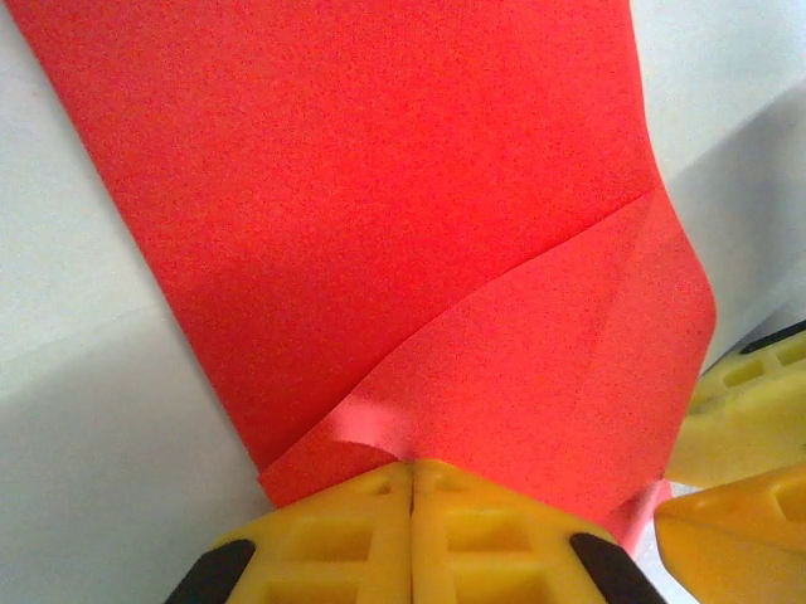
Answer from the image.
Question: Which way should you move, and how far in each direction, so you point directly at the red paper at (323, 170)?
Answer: 1.3 centimeters to the left and 5.8 centimeters up, roughly.

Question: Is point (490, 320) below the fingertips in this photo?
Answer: No.

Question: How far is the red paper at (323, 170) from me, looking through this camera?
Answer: I'd say 7.3 centimeters.

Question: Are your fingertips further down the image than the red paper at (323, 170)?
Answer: Yes.

